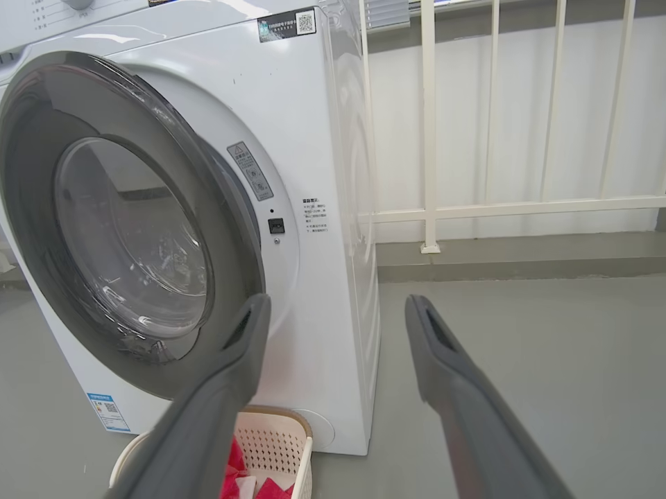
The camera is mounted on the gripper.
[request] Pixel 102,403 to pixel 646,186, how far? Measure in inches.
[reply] 73.0 in
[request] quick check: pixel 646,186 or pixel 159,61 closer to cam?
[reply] pixel 159,61
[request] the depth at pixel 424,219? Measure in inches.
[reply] 53.9 in
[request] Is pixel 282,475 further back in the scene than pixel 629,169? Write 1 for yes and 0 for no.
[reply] 0
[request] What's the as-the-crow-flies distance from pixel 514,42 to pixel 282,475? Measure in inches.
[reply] 57.1 in
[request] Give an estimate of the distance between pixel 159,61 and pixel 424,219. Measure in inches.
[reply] 43.5 in
